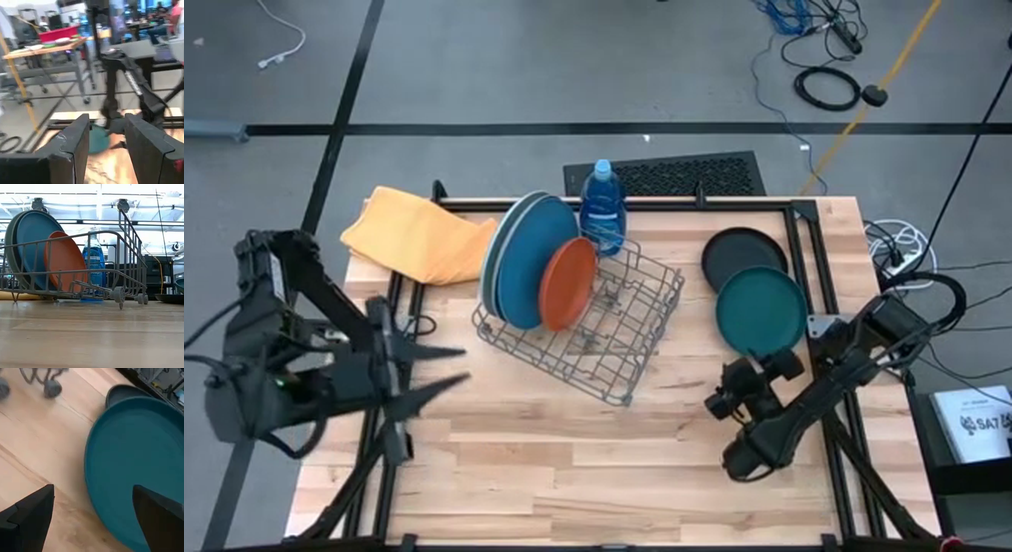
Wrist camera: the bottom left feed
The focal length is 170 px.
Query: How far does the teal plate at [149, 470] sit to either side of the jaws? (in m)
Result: 0.083 m to the right
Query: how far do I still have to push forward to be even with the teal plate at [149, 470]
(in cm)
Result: 10.5 cm
